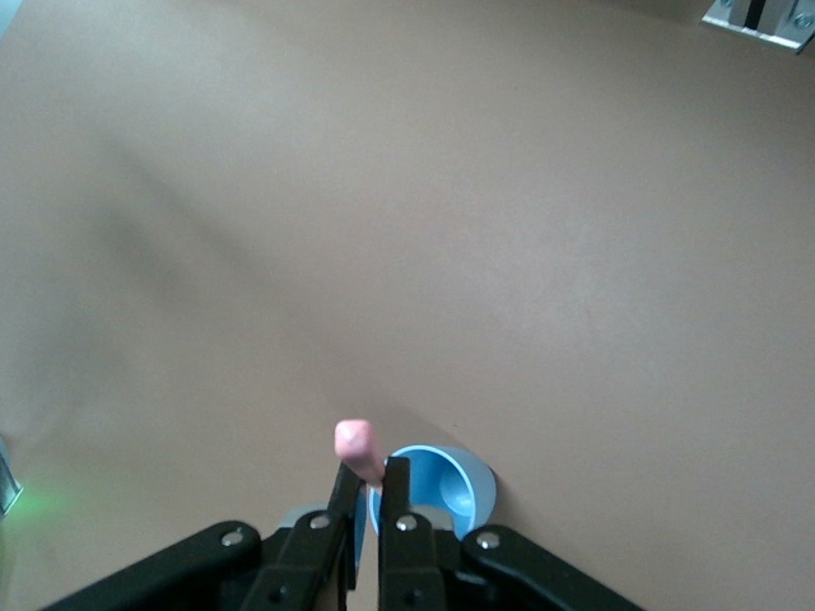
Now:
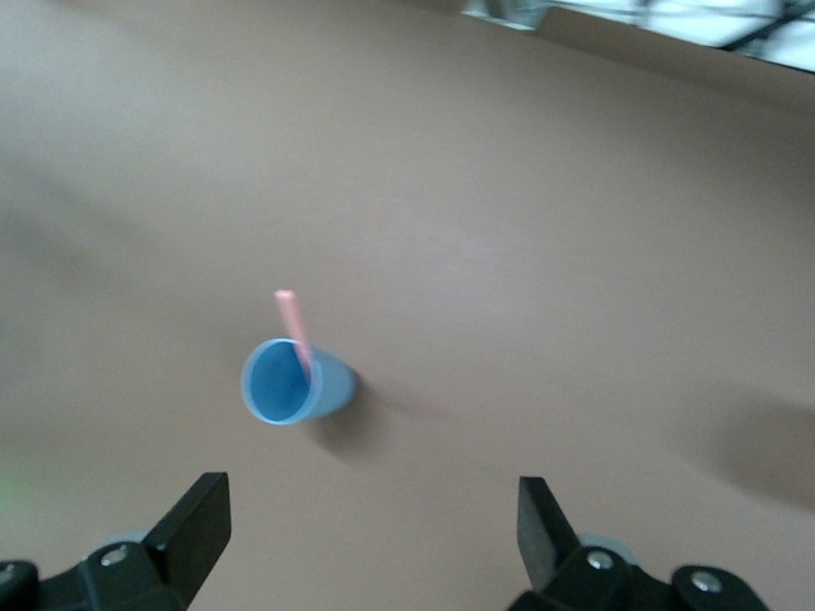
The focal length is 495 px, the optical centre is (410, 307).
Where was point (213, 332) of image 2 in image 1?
[321, 389]
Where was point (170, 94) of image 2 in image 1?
[298, 95]
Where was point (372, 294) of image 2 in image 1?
[534, 381]
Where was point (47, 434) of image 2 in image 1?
[124, 468]
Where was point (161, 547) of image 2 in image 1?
on the gripper
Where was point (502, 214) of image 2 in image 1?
[736, 303]
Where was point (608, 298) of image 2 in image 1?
out of view
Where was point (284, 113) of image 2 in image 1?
[436, 132]
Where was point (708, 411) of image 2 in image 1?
out of view
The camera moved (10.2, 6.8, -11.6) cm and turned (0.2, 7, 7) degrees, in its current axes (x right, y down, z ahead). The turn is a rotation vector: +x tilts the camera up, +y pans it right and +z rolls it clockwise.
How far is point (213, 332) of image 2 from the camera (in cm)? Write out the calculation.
In image 1: (321, 389)
Lens distortion: small
Without the rotation = (321, 389) rotated by (-0.2, -7, -7) degrees = (268, 407)
Shift in y = 407 - 332 = 75 px
Pixels from centre = 407 - 307 = 100 px
Depth = (focal length * move down - pixels from centre * move ahead) / shift = (495 * 6.8 - 100 * (-11.6)) / 75 = (3366 - (-1160)) / 75 = 4526 / 75 = 60.3 cm
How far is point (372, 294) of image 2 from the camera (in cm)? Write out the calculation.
In image 1: (534, 381)
Lens distortion: small
Without the rotation = (534, 381) rotated by (-0.2, -7, -7) degrees = (479, 369)
Shift in x = 479 - 372 = 107 px
Pixels from centre = 479 - 410 = 69 px
Depth = (focal length * move right - pixels from centre * move ahead) / shift = (495 * 10.2 - 69 * (-11.6)) / 107 = (5049 - (-800.4)) / 107 = 5849.4 / 107 = 54.7 cm
